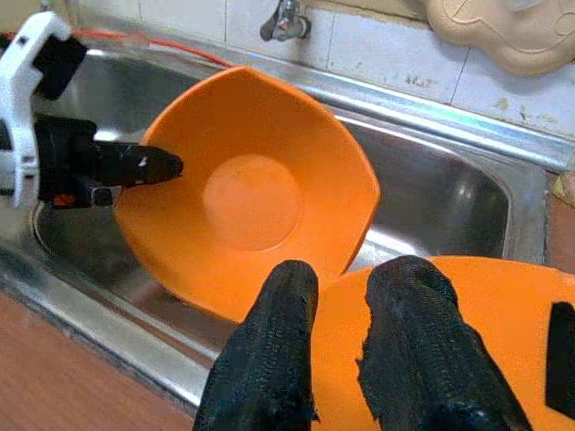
Give your best guess for how wide the bowl is. A rough figure will do.
about 0.16 m
